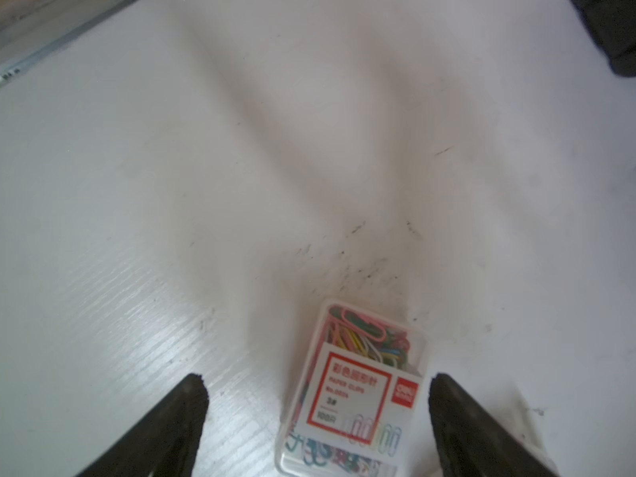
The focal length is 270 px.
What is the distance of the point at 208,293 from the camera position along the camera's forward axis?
0.128 meters

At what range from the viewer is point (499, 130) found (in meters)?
0.151

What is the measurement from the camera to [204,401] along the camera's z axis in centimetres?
9.5

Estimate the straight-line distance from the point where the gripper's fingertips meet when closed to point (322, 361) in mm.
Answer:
14

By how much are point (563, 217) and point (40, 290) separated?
0.271 meters

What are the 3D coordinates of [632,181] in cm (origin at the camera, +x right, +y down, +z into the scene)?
(19.1, -3.2, 16.0)

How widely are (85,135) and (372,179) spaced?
5.48 inches

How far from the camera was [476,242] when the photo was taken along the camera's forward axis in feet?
0.480

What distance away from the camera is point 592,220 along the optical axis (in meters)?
0.156

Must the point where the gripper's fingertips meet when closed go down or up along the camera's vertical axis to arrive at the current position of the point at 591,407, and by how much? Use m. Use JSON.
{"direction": "down", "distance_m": 0.040}

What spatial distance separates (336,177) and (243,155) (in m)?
0.048

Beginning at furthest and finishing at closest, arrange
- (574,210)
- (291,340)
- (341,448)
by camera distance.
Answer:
(574,210)
(291,340)
(341,448)

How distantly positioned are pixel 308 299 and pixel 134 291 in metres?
0.082

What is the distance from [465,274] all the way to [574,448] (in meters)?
0.111

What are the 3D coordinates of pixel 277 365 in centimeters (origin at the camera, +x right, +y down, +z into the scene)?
(-2.0, 5.9, 13.1)

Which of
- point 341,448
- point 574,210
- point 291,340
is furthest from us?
point 574,210

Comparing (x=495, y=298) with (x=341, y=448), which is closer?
(x=341, y=448)

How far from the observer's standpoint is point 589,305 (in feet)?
0.501

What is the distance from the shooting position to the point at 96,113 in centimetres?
12.5

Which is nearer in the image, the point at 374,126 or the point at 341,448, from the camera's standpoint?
the point at 341,448

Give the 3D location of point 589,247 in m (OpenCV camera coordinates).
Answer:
(0.159, 0.005, 0.154)

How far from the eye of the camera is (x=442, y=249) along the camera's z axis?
5.66 inches

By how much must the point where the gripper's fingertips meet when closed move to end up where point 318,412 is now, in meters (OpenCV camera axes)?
(0.000, 0.016, 0.012)

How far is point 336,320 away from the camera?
0.116 metres

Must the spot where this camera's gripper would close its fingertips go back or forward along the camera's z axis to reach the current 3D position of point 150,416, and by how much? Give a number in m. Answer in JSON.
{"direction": "back", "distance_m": 0.023}

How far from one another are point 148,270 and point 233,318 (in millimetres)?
45
